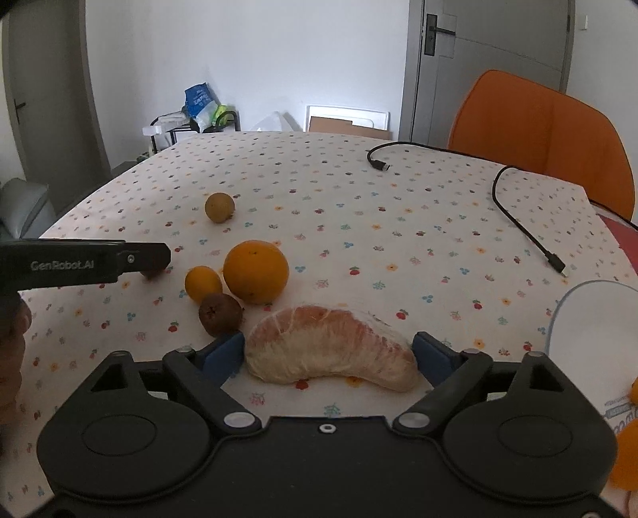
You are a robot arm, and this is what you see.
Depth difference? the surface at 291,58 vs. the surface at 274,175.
The surface at 291,58 is 1.024 meters farther back.
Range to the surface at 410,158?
Approximately 0.356 meters.
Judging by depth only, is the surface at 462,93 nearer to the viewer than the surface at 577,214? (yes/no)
No.
